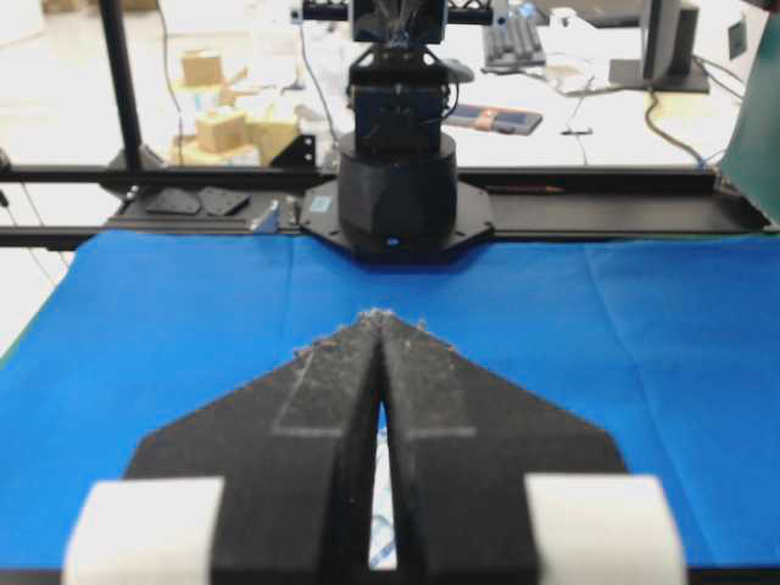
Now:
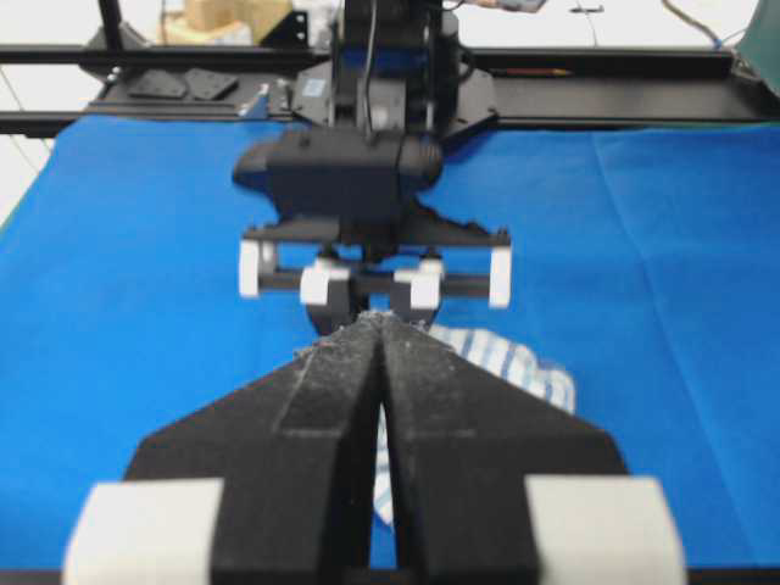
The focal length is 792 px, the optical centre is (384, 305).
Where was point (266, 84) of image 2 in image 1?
[275, 201]
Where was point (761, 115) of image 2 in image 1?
[742, 227]
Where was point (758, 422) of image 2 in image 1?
[753, 518]
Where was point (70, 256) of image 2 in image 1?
[86, 361]
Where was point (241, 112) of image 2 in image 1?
[252, 227]
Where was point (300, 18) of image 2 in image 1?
[308, 141]
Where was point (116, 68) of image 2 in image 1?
[134, 187]
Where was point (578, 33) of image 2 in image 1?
[568, 153]
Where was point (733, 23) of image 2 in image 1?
[714, 143]
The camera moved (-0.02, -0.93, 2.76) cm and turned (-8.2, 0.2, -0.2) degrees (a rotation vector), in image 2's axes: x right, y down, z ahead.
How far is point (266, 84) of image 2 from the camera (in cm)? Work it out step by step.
Same point in image 1: (275, 201)
Lens distortion: small
With the camera's turn undone = (275, 201) rotated by (8.2, -0.2, 0.2) degrees = (269, 82)
Parallax in x = 269 - 266 = 3 px, too small to triangulate
Depth by eye ~ 88.2 cm
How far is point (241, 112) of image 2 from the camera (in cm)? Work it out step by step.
Same point in image 1: (252, 227)
Lens distortion: small
With the camera's turn undone = (252, 227) rotated by (8.2, -0.2, 0.2) degrees = (246, 110)
Parallax in x = 246 - 241 = 5 px, too small to triangulate
Depth by eye ~ 83.8 cm
